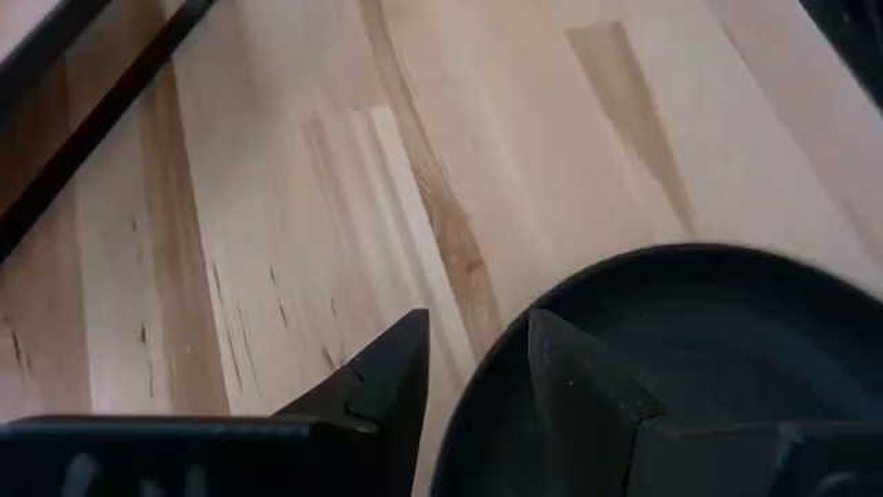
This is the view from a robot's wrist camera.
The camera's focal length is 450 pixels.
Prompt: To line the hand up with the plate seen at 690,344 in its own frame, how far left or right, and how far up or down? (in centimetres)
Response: It's 9 cm to the right and 4 cm down in the gripper's frame.

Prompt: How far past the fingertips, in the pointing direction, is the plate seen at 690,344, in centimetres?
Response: About 5 cm along the axis.

